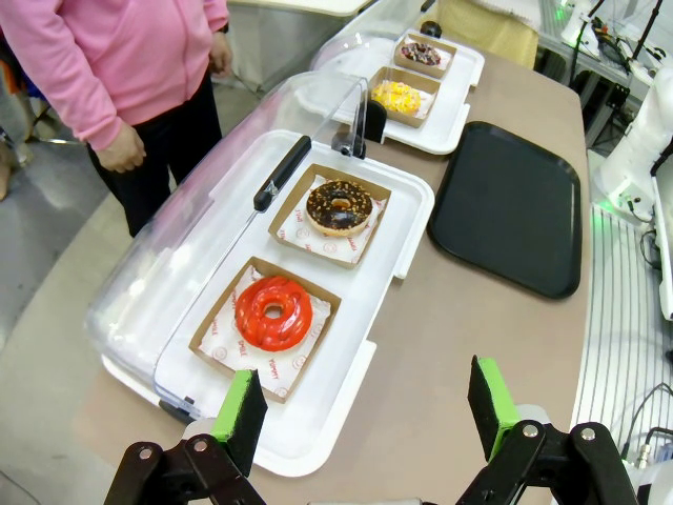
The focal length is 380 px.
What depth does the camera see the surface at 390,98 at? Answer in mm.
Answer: About 667 millimetres from the camera.
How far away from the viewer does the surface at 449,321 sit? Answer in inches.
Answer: That's 19.1 inches.
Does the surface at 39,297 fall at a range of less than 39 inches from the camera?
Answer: no
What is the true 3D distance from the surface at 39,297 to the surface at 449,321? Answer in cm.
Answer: It comes to 177.2 centimetres.
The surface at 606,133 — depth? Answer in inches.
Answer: It's about 75.0 inches away.
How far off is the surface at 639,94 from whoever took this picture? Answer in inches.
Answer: 49.2 inches, roughly.
